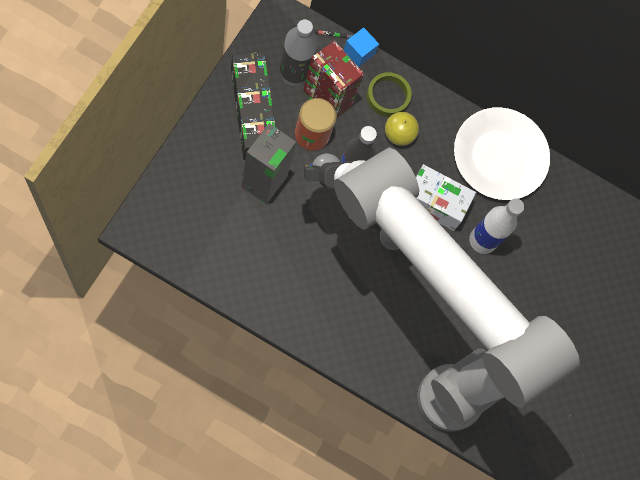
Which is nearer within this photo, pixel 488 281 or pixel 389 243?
pixel 488 281

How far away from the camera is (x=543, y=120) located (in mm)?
2848

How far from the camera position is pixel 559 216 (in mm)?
2236

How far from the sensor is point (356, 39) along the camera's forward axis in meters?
2.24

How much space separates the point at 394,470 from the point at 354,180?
1.28 m

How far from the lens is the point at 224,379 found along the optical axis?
2.81m

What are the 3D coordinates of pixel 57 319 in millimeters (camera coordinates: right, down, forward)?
(-693, 210, 2805)

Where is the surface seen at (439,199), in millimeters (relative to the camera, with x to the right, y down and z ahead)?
(241, -82, 2142)

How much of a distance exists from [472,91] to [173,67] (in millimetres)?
914

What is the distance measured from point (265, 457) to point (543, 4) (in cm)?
132.9

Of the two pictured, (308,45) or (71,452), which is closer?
(308,45)

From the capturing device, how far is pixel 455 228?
218.1 centimetres

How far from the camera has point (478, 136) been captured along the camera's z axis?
2259 mm

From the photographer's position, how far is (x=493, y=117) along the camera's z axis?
226.4 cm

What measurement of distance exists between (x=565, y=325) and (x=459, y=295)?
60.3 cm

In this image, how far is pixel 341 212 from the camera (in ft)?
7.16

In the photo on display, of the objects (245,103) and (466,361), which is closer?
(466,361)
